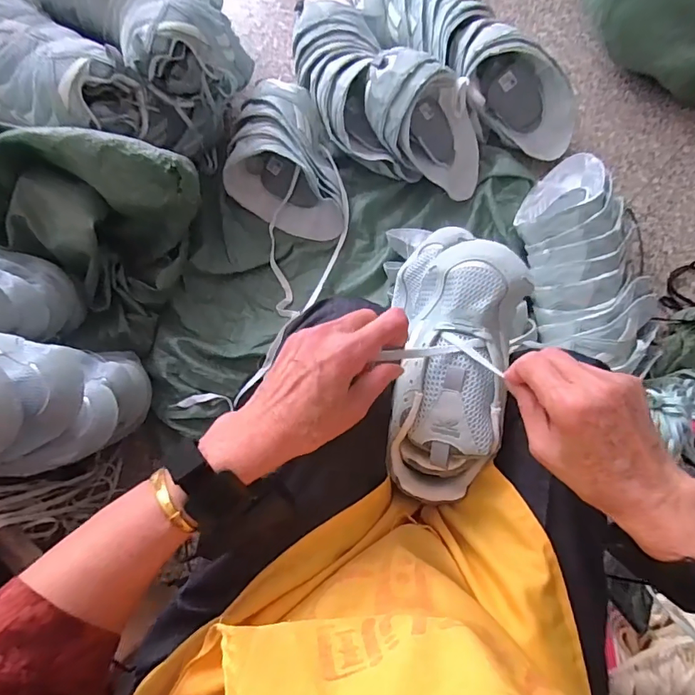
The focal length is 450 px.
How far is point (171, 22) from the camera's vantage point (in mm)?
687

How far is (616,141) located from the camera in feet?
3.041

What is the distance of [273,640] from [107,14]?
3.071 feet

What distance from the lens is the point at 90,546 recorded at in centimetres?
28.0

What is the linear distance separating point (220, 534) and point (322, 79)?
81.0cm

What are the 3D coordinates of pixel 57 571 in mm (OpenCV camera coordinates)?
(-167, 130, 271)

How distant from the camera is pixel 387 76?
77.6cm

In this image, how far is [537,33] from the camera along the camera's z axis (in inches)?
39.81

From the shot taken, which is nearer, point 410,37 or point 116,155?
point 116,155

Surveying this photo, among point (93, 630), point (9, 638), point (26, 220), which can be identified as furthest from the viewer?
point (26, 220)

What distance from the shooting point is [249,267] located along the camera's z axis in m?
0.897

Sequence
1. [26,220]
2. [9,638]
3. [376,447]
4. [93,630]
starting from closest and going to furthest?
[9,638]
[93,630]
[376,447]
[26,220]

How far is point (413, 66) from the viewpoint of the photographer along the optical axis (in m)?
0.763

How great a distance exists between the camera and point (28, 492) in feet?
2.144

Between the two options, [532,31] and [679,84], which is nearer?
[679,84]

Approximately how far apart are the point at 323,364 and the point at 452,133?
73.3 cm

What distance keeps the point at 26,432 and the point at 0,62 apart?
1.877 ft

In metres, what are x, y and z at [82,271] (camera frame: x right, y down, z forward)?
(-0.431, -0.123, 0.776)

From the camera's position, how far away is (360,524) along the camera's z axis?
387 millimetres

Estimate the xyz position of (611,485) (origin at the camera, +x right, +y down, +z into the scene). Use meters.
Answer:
(0.174, 0.091, 0.286)

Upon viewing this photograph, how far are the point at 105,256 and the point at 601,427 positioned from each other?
81.0cm

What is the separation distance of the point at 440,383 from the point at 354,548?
0.508 feet
